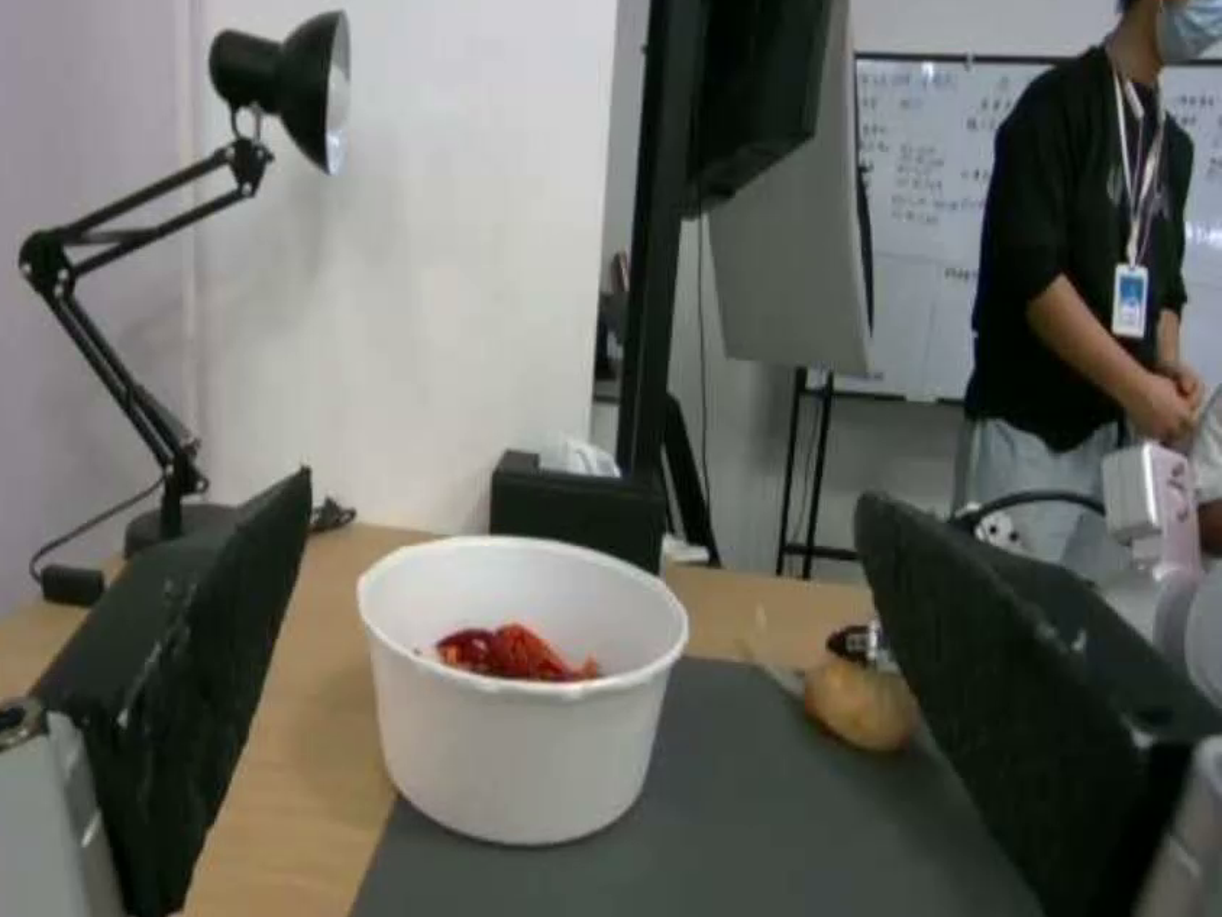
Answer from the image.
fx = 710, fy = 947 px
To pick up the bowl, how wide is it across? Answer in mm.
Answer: I'd put it at 182 mm.
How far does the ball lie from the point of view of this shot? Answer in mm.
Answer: About 535 mm.
